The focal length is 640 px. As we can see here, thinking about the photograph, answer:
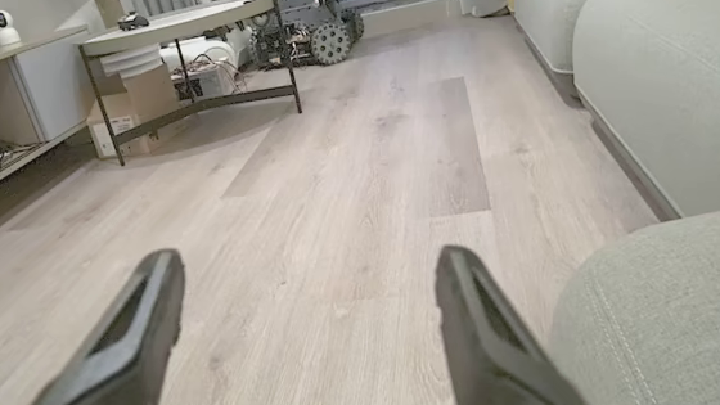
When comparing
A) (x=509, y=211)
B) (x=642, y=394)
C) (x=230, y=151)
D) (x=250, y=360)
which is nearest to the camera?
(x=642, y=394)

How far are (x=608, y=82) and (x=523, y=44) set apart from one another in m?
1.348

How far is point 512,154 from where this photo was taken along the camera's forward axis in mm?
1613

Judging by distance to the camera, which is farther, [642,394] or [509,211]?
[509,211]

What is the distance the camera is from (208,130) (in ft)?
8.091

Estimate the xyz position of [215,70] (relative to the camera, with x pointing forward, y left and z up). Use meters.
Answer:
(2.942, 0.686, 0.619)

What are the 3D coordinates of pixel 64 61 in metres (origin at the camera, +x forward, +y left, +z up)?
(2.231, 1.082, 0.514)

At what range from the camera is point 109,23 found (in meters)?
2.793

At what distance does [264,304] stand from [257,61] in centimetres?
248.2

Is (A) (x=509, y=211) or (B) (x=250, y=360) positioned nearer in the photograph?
(B) (x=250, y=360)

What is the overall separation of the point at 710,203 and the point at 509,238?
0.434 meters

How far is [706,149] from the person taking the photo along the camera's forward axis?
0.847m

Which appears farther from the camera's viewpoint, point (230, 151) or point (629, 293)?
point (230, 151)

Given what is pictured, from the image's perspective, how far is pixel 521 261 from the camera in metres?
1.156

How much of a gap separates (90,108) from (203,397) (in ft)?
5.603

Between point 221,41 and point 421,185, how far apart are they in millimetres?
2023

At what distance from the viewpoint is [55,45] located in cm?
219.2

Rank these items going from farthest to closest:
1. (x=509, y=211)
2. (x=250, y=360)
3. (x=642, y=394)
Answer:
(x=509, y=211), (x=250, y=360), (x=642, y=394)

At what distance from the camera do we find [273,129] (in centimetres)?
229.9

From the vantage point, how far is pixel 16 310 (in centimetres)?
139.9

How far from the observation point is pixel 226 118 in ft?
8.523

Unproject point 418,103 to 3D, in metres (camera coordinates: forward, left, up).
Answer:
(2.181, -0.194, 0.333)

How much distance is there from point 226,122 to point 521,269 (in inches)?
65.37
